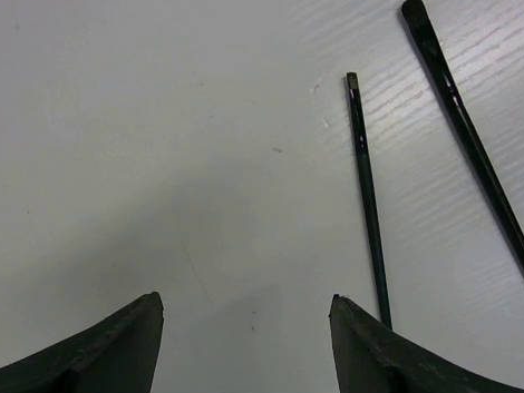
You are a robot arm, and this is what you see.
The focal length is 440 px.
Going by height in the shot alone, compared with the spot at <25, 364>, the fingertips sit higher.
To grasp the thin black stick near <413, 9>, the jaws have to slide right.
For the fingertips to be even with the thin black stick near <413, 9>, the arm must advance 12.4cm.
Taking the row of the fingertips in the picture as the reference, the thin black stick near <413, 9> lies above it.
